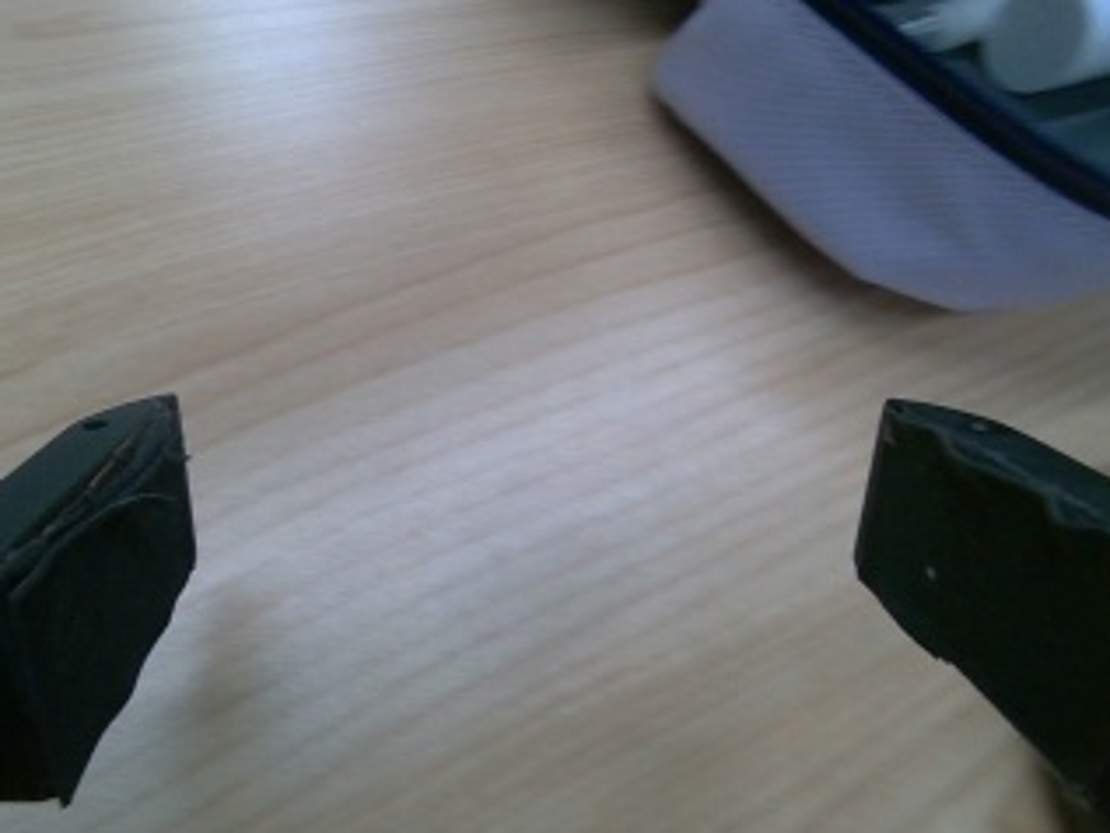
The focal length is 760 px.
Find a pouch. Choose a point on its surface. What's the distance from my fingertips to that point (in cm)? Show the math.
Where the fingertips would meet: at (513, 470), depth: about 11.4 cm
Pouch: at (992, 201), depth: about 12.8 cm
Forward = object depth - fingertip depth = 12.8 - 11.4 = 1.4 cm
Right of the fingertips: about 8.3 cm
Down from the fingertips: about -4.5 cm
Total distance = sqrt(forward^2 + right^2 + down^2) = sqrt(1.4^2 + 8.3^2 + (-4.5)^2) = 9.5 cm
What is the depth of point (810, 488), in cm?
13.9
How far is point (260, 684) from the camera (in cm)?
11.4
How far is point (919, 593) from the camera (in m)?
0.07
